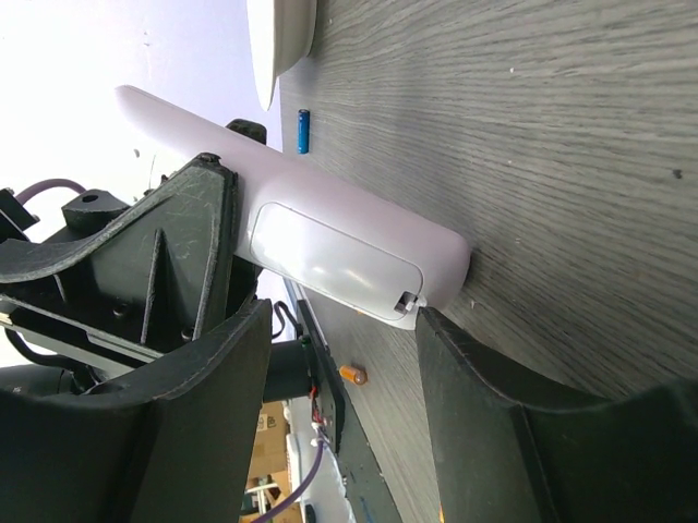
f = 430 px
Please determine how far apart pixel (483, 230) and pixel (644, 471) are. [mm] Pixel (644, 471) lies at a distance from pixel (483, 230) of about 108 mm.
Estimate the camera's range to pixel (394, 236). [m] From the viewpoint of this photo, pixel (394, 236) is 0.14 m away.
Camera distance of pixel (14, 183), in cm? The distance between the lens and pixel (14, 183) is 58 cm.
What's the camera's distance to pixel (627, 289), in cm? The distance from the camera to pixel (627, 289) is 9 cm.
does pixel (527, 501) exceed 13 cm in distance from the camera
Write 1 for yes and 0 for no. 0
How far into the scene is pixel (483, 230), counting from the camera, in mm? From the viewpoint of this photo, pixel (483, 230) is 142 mm away.
